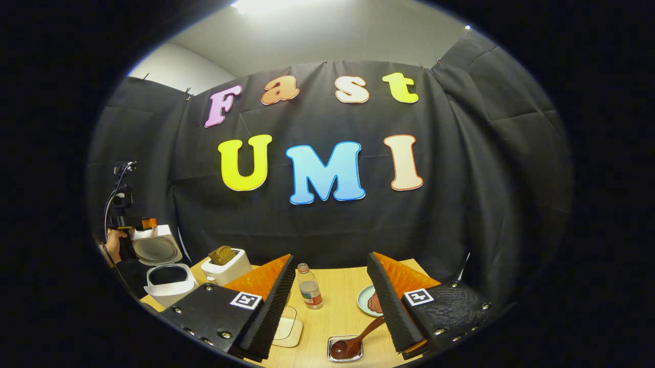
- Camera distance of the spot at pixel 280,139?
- 75.7 centimetres
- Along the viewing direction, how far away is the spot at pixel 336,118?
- 75.9 centimetres
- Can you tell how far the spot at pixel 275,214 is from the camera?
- 75.3 centimetres
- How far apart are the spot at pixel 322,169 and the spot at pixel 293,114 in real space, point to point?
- 36.6 centimetres
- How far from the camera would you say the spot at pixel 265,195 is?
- 75.4 centimetres
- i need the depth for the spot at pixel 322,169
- 75.0 centimetres
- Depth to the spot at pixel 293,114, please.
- 76.0 centimetres
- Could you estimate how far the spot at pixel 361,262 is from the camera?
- 73.5 centimetres
